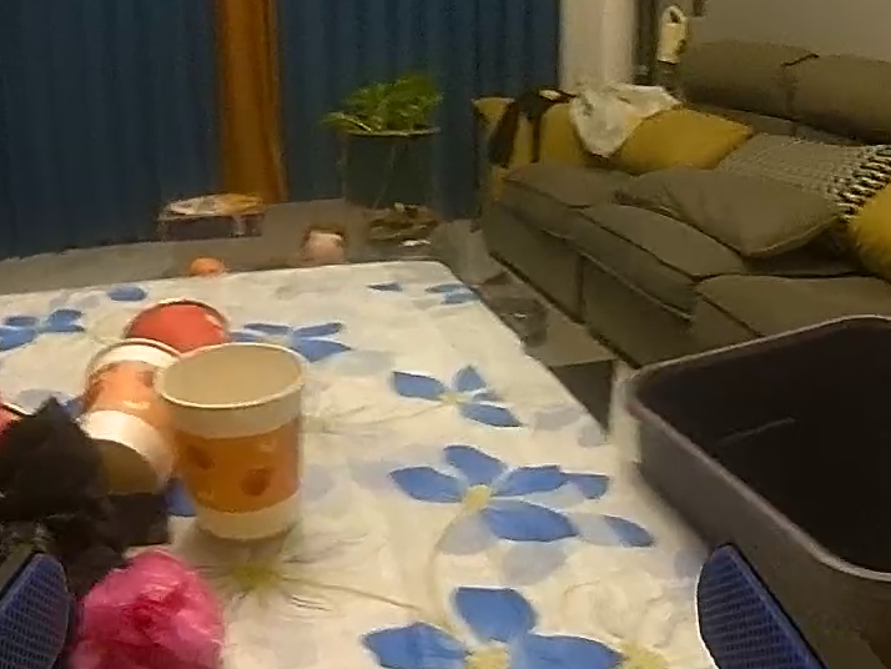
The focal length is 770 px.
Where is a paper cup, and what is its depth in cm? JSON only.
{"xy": [241, 439], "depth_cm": 33.6}
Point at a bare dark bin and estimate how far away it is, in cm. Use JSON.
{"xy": [875, 456], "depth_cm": 44.2}
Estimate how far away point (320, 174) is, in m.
3.410
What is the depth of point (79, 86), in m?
3.035
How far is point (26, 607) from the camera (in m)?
0.092
